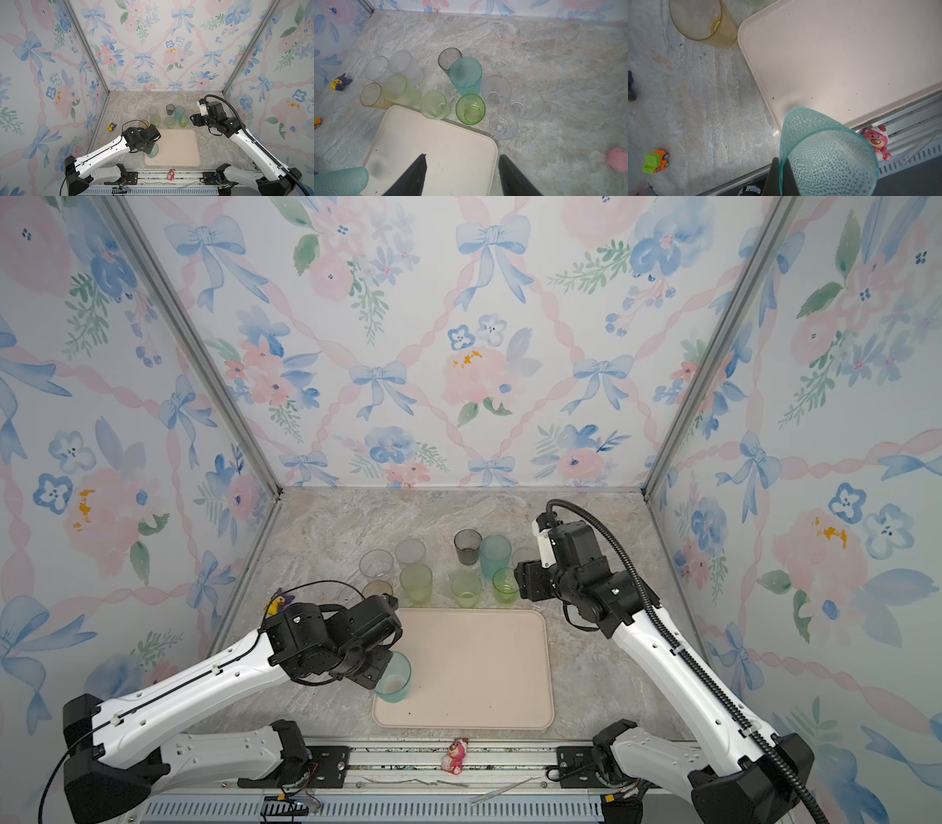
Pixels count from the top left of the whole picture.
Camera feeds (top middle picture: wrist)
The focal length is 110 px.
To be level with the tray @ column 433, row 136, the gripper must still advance 20 cm.
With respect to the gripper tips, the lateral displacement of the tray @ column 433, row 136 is 9 cm left.
